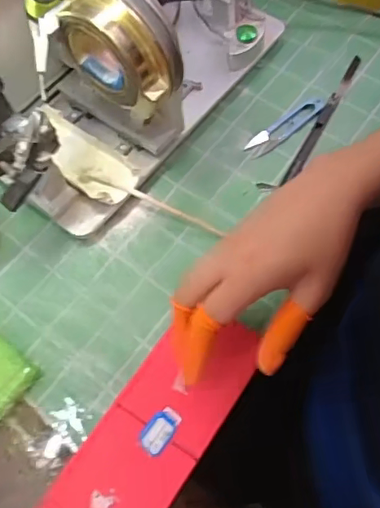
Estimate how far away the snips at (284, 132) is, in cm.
58.4
